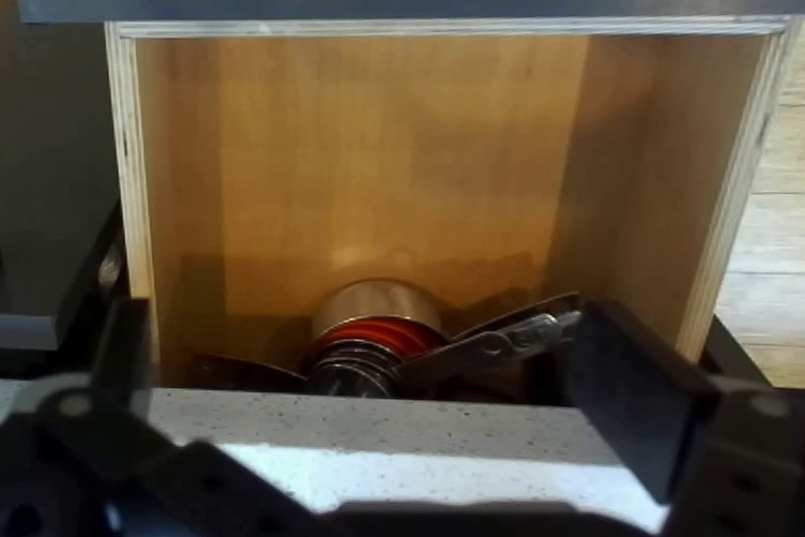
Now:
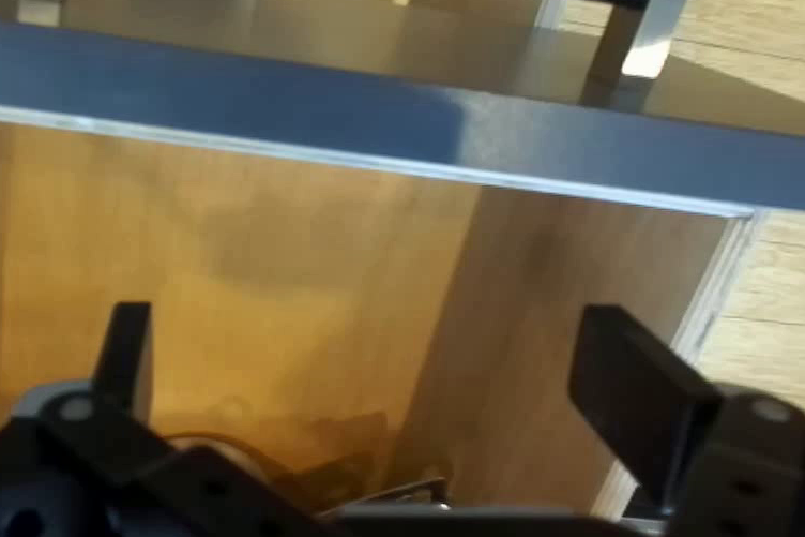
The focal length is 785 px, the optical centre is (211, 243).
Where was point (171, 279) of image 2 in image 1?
[342, 153]
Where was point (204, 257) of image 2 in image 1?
[366, 136]
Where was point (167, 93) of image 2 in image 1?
out of view
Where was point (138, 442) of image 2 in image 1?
on the gripper
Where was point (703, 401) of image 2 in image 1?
on the gripper
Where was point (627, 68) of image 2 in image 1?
out of view
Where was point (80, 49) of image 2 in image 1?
out of view
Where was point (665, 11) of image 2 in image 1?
out of view
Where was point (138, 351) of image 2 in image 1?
on the gripper
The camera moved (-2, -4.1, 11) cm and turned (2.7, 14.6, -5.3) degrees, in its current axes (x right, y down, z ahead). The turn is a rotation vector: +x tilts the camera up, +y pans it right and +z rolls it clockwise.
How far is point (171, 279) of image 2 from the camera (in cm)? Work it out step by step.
In image 1: (342, 153)
Lens distortion: small
Without the rotation = (342, 153) rotated by (-2.7, -14.6, 5.3) degrees = (147, 194)
Disparity in y = 194 − 279 = -85 px
Pixels from centre = 194 − 243 = -49 px
Depth = (focal length × move down − pixels from centre × move ahead) / disparity = (785 × (-4.1) − (-49) × 11) / (-85) = (-3218.5 − (-539)) / (-85) = -2679.5 / (-85) = 31.5 cm
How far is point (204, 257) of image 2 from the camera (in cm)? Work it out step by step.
In image 1: (366, 136)
Lens distortion: small
Without the rotation = (366, 136) rotated by (-2.7, -14.6, 5.3) degrees = (171, 180)
Disparity in y = 180 − 257 = -77 px
Pixels from centre = 180 − 243 = -63 px
Depth = (focal length × move down − pixels from centre × move ahead) / disparity = (785 × (-4.1) − (-63) × 11) / (-77) = (-3218.5 − (-693)) / (-77) = -2525.5 / (-77) = 32.8 cm
